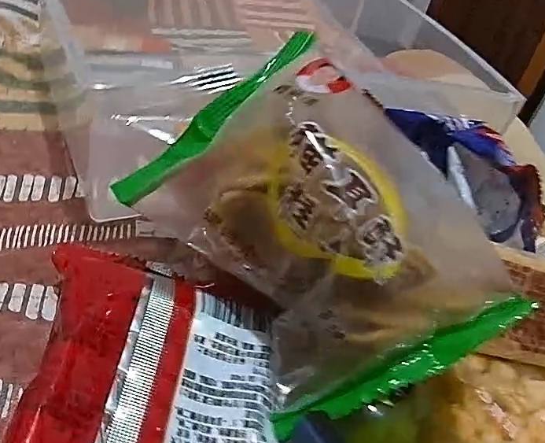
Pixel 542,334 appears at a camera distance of 15.8 centimeters.
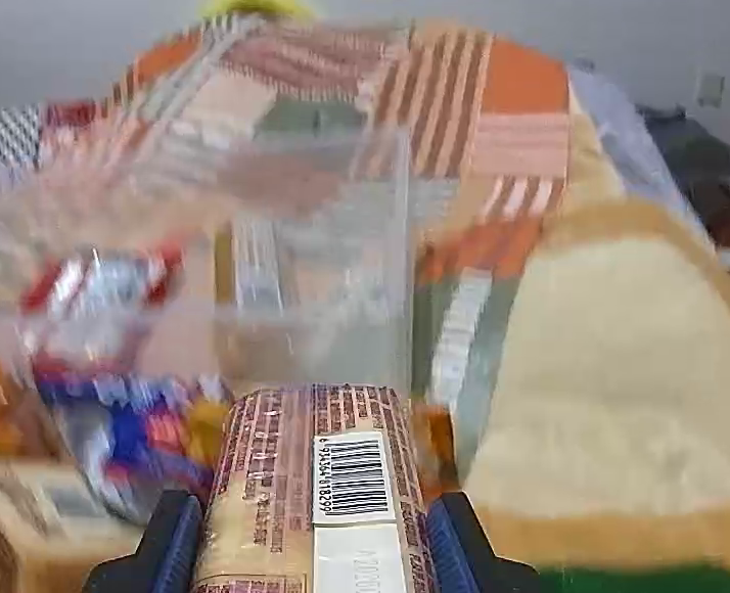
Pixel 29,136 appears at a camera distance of 101.8 centimeters.
